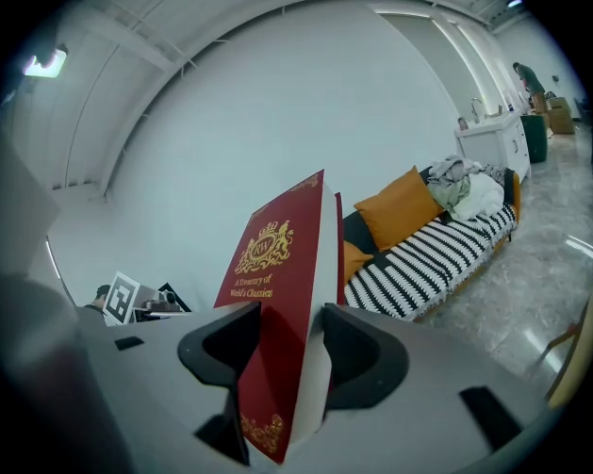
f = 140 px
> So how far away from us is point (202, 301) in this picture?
Its depth is about 139.6 centimeters.
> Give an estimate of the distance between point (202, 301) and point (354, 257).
Looks like 167.2 centimeters.
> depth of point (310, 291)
Around 9.4 centimeters.
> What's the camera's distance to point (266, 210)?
Point (266, 210) sits about 17.0 centimeters away.
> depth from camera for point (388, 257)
Approximately 79.4 centimeters.
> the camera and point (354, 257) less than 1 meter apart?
yep
